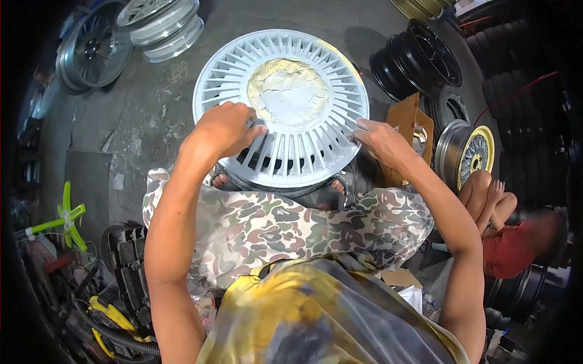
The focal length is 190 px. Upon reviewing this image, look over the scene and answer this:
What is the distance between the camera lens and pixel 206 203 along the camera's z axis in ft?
0.99

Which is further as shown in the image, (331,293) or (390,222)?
(390,222)

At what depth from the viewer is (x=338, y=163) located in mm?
429

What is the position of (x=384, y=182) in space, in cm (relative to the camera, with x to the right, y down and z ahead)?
(40.6, -3.4, 79.7)

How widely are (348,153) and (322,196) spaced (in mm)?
339

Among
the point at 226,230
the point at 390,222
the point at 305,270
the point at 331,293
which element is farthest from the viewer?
the point at 390,222

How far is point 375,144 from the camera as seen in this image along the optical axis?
320 mm

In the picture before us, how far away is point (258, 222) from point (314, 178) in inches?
6.39

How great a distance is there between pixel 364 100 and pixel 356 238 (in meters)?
0.36

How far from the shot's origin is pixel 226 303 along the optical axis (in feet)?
0.99

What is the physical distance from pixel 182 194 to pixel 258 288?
10.13 inches

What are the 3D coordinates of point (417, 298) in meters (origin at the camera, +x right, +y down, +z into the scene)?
(0.629, 0.566, 0.695)

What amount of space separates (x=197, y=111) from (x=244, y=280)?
379 millimetres

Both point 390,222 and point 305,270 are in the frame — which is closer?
point 305,270

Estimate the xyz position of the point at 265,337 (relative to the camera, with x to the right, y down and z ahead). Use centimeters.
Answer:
(-4.2, 19.7, 18.8)

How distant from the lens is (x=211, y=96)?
0.37 metres

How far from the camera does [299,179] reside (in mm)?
408

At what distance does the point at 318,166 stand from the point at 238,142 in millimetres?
242

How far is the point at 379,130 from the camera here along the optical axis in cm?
30.9

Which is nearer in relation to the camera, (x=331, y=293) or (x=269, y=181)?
(x=331, y=293)

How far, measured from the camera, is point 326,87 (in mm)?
394

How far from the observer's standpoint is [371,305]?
236 millimetres

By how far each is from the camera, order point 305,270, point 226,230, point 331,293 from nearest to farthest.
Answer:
point 331,293 → point 226,230 → point 305,270
